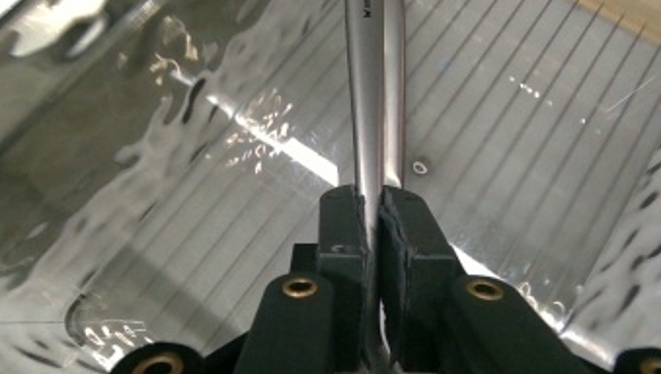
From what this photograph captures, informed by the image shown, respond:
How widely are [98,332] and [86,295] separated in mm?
14

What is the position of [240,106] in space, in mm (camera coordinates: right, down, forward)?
(-36, -33, 172)

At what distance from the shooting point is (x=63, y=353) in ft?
0.480

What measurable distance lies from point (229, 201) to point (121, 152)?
4.4 cm

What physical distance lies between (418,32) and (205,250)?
128 millimetres

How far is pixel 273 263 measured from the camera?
0.511 ft

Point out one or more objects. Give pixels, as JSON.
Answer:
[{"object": "metal utensil handle", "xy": [365, 73]}]

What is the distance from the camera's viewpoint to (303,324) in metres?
0.061

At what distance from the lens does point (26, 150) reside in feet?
0.332

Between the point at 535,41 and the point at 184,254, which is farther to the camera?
the point at 535,41

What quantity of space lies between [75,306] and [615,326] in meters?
0.181

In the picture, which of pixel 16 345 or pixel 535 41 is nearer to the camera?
pixel 16 345

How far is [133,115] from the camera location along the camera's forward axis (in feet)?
0.414

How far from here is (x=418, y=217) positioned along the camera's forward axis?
8.6cm

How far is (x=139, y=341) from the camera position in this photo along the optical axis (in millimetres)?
148

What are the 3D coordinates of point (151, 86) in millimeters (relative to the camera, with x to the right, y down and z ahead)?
(-54, -30, 126)

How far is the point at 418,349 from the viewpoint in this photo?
0.076m

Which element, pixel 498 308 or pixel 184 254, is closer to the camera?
pixel 498 308
